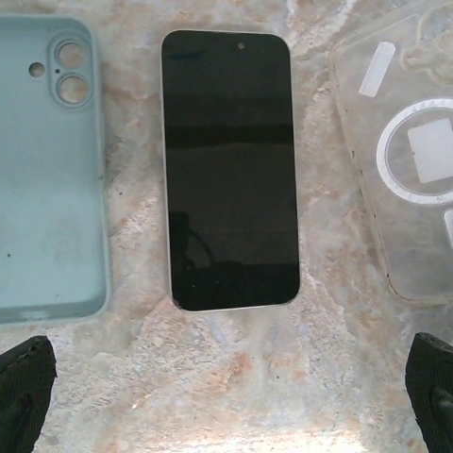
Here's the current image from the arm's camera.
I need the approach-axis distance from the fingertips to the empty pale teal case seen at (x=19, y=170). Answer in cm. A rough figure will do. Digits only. 11
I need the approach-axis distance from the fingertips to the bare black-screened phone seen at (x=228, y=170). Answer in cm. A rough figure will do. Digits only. 12
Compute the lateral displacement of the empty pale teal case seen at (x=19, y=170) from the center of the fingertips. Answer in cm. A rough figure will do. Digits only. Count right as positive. -11
